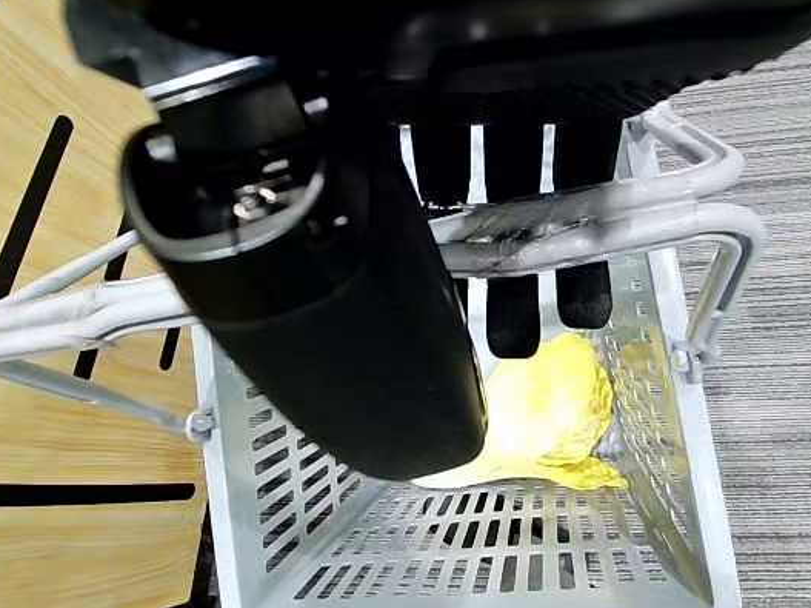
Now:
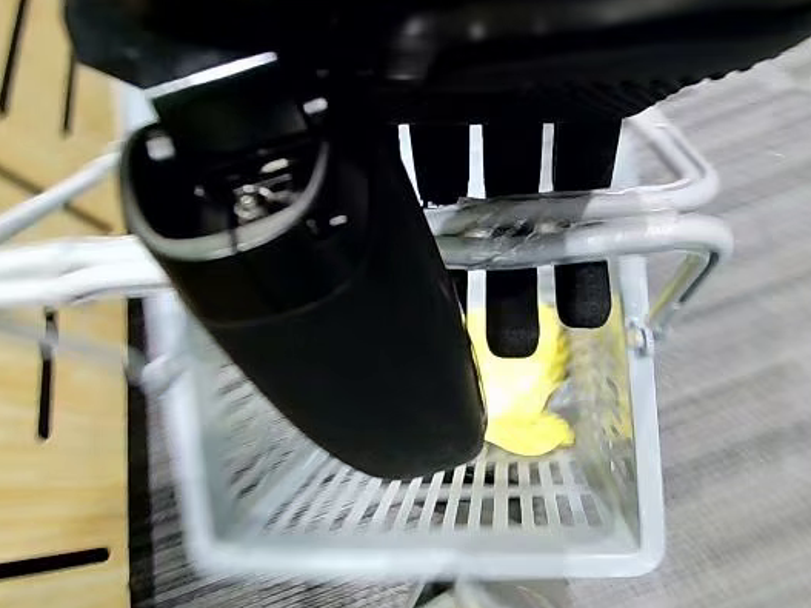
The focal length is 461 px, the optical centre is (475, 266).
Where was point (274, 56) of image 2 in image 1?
on the gripper
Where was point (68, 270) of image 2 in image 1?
moved
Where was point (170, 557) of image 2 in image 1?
hidden
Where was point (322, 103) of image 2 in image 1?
on the gripper
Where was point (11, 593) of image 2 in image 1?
[100, 515]
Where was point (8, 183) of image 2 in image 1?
hidden
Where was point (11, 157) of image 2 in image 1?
hidden
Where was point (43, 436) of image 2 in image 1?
[162, 360]
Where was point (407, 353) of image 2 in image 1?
on the gripper
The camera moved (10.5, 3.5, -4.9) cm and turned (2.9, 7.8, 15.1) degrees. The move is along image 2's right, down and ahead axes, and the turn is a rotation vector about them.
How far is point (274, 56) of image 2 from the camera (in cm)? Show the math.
In image 1: it moves with the camera, so can't triangulate
Estimated depth: about 5.2 cm
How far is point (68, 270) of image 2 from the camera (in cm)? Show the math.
In image 1: it moved, so can't triangulate
Estimated depth: about 11.4 cm
